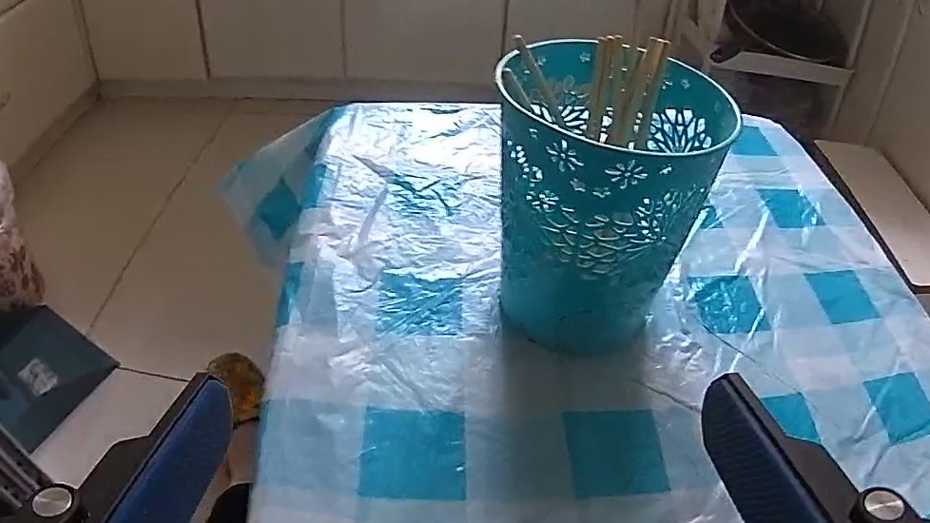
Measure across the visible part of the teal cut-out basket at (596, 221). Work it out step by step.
Actual size ≈ 11.1 cm
Edge pixels: (501, 198), (707, 193)
Size in pixels = √((707 − 501)² + (198 − 193)²) = 206 px
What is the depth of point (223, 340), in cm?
86.4
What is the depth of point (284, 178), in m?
0.609
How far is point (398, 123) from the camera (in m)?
0.549
